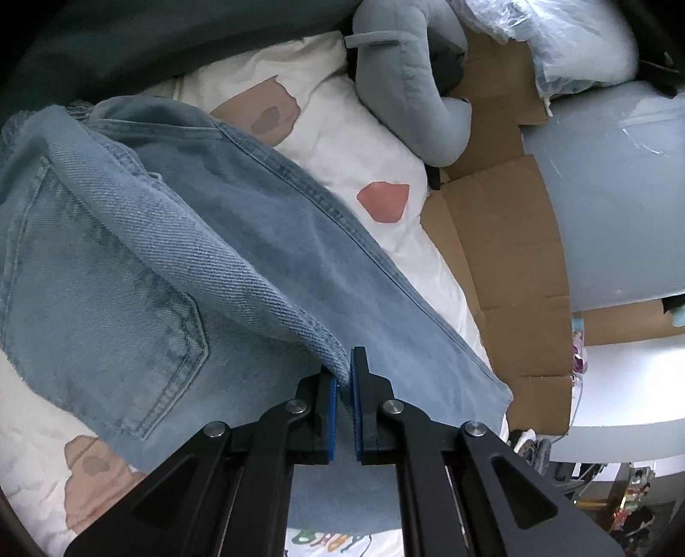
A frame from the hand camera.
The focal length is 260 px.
Would the spot at pixel <245, 235> be more than 46 cm from the camera in this shot? Reply YES or NO. NO
Kindly provide the distance between the white printed bedsheet located at <343, 142> and the grey neck pillow located at <411, 86>. Use centimeters. No need to be exact. 10
depth of the grey neck pillow located at <411, 86>
Use centimeters. No need to be exact. 22
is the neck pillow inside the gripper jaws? No, the neck pillow is lying away from the jaws, near the cardboard.
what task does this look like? Folding or handling jeans
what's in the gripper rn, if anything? The gripper is pinching a fold of blue denim.
Checking: how far is the white printed bedsheet located at <343, 142> from my camera right now, in centimeters? No need to be exact. 25
